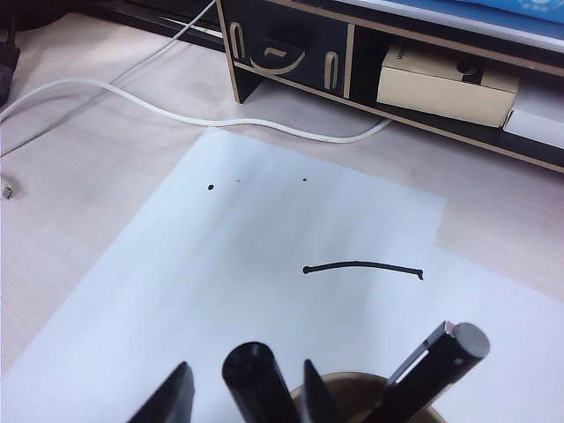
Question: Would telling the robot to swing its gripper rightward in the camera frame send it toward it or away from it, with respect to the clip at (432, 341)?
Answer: toward it

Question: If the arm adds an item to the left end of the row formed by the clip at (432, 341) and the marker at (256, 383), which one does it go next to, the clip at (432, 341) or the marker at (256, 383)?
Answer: the marker

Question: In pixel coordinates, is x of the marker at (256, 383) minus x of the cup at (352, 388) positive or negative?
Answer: negative

